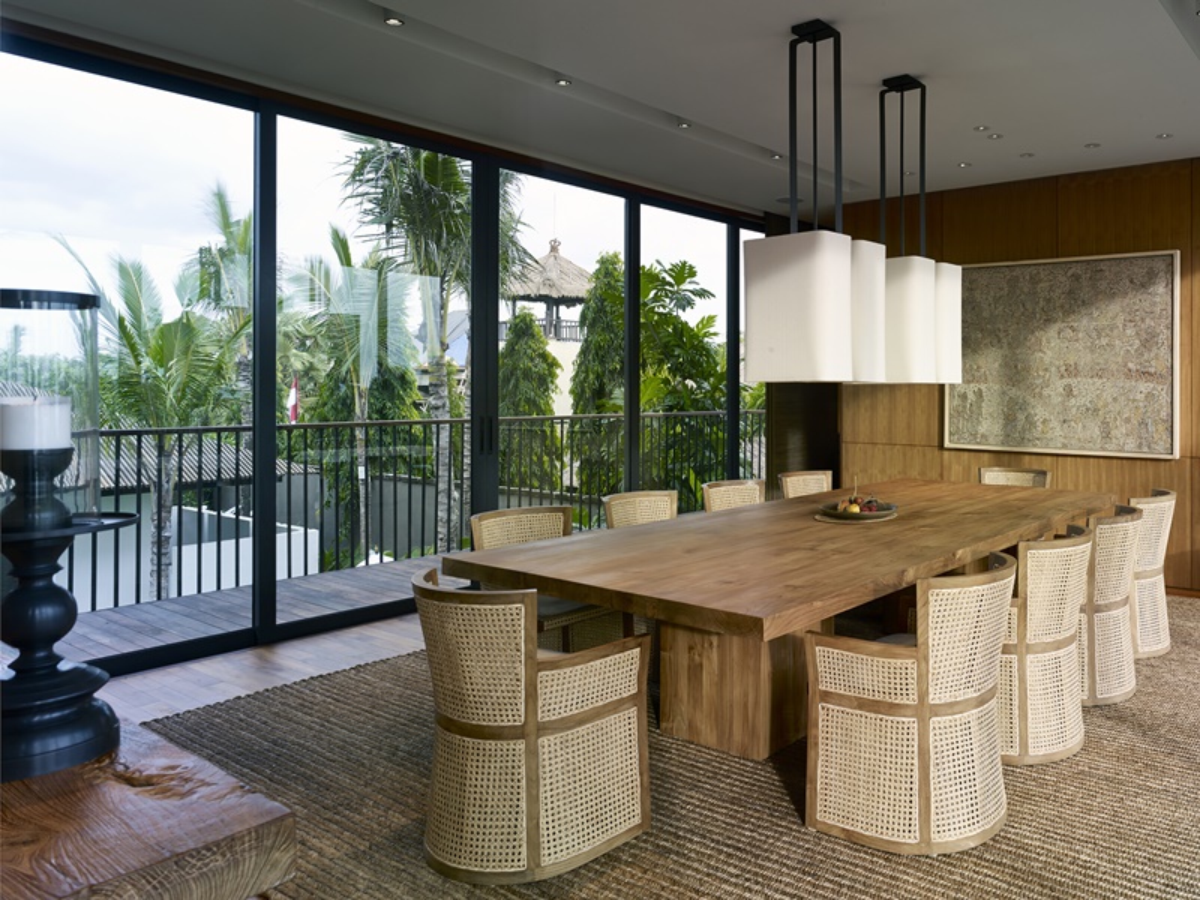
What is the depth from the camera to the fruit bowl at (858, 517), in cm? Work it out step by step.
Edge pixels: (817, 515), (897, 513)
True size across the line of sight ≈ 33.9 cm
Size in the image = √((897 − 817)² + (515 − 513)²) = 80 px
Focal length ≈ 940 px
Depth = focal length × true size ÷ size in the image = 940 × 33.9 ÷ 80 = 398.3 cm
